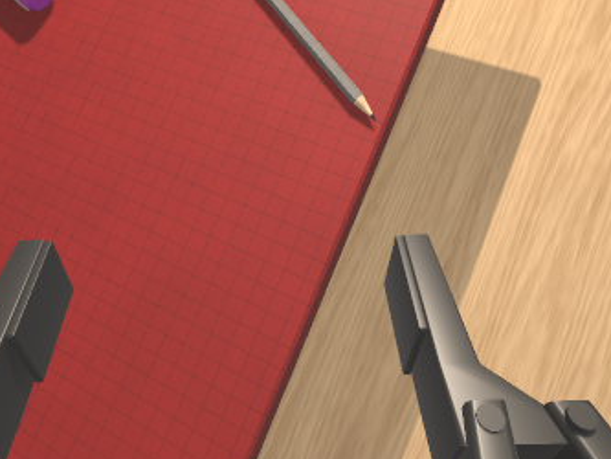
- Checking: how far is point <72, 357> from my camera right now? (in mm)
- 282 millimeters
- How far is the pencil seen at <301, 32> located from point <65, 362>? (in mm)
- 226 millimeters
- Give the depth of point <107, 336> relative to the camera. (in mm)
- 279 millimeters
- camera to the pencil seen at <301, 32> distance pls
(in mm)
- 273 millimeters
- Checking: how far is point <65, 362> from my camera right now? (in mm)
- 282 millimeters
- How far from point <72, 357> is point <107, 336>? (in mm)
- 23 millimeters
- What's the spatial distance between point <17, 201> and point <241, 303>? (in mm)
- 158 millimeters
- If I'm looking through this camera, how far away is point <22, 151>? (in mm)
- 305 millimeters
